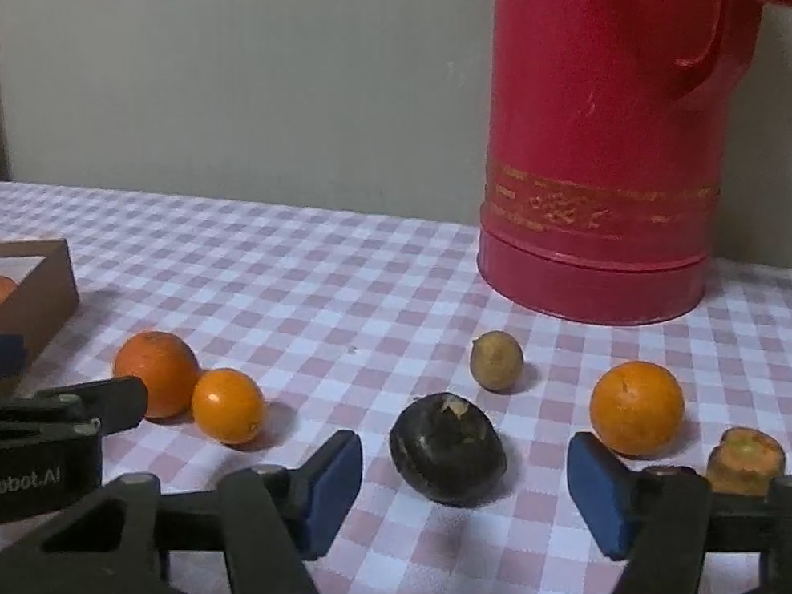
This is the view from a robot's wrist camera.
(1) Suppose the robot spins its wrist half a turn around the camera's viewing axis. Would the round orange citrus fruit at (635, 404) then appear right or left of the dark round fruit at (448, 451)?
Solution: left
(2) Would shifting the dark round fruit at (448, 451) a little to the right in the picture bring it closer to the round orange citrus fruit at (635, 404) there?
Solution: yes
